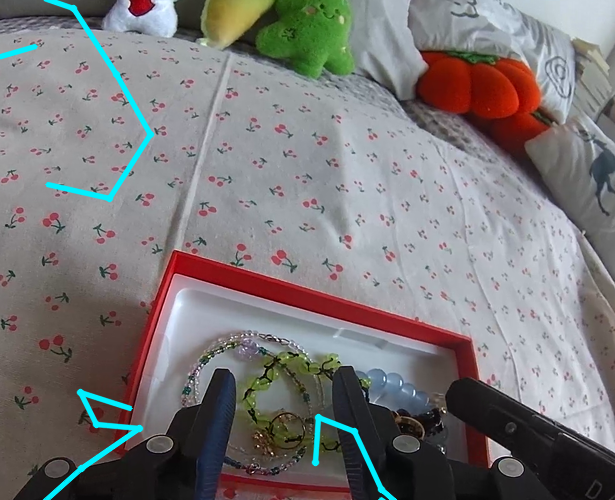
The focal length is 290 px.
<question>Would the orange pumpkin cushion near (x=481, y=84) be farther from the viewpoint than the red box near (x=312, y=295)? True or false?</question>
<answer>true</answer>
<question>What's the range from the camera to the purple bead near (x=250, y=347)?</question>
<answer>around 15.6 centimetres</answer>
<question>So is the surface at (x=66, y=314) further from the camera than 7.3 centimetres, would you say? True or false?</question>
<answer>true</answer>
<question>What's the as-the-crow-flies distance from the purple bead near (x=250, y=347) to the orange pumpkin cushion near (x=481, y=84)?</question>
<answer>around 74.0 centimetres</answer>
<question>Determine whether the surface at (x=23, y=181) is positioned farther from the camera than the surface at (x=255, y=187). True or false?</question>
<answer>false</answer>
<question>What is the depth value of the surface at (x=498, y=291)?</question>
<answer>around 34.6 centimetres</answer>
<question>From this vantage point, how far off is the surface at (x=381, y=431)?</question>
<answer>around 8.0 centimetres</answer>
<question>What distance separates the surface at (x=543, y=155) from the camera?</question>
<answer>around 63.5 centimetres</answer>
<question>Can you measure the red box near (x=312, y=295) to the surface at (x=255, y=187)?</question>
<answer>around 13.9 centimetres</answer>
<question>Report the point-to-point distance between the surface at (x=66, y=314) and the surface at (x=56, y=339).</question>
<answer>around 1.6 centimetres</answer>
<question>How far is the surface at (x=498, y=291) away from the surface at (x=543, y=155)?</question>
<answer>around 50.6 centimetres</answer>
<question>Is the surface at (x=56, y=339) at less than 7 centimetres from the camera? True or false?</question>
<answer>false</answer>
